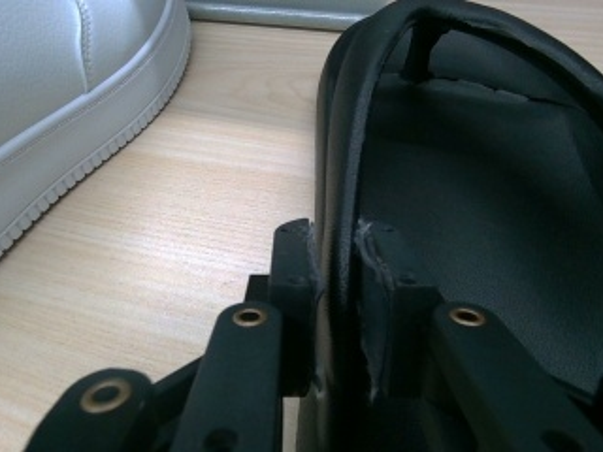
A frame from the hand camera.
- 3D dist the spot at pixel [36, 242] to the spot at pixel [521, 274] (centimetres): 18
- sensor-to-spot at pixel [566, 355] distance (centimetres): 12
- distance from camera to the spot at pixel [521, 274] (centimetres): 14
- the spot at pixel [36, 242] distance from viewpoint (centimetres): 16
